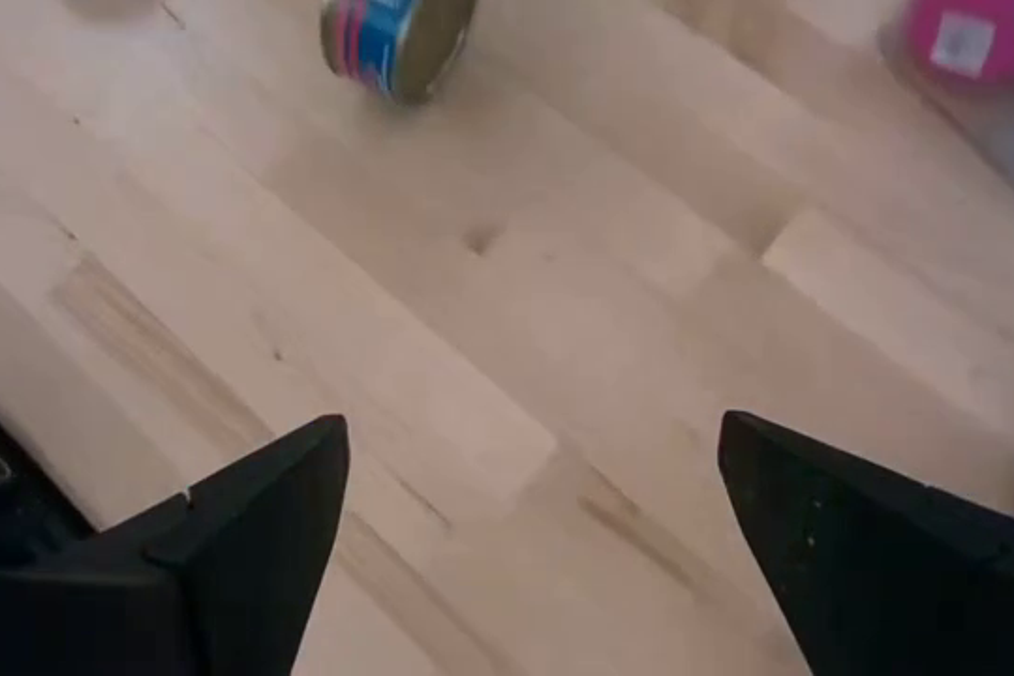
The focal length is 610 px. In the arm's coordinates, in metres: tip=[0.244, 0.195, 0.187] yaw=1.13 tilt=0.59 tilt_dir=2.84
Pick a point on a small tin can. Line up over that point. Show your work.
Small tin can: pixel (393, 40)
Where the gripper would land: (537, 462)
Offset right in the picture ≈ -0.067 m
Offset up in the picture ≈ 0.201 m
Picture right, in the arm's axes = (cos(yaw), sin(yaw)) = (cos(1.13), sin(1.13)) = (0.427, 0.904)
Picture up, in the arm's axes = (-sin(yaw), cos(yaw)) = (-0.904, 0.427)
Move = offset right × picture right + offset up × picture up = -0.067 × (0.427, 0.904) + 0.201 × (-0.904, 0.427) = (-0.210, 0.025) m
New position = tip + move = (0.244, 0.195) + (-0.210, 0.025) = (0.034, 0.220) m
Length of the move = √((-0.210)² + 0.025²) = 0.211 m
Lined up to begin with (within 0.02 m)? 0.211 ≥ 0.02, so no
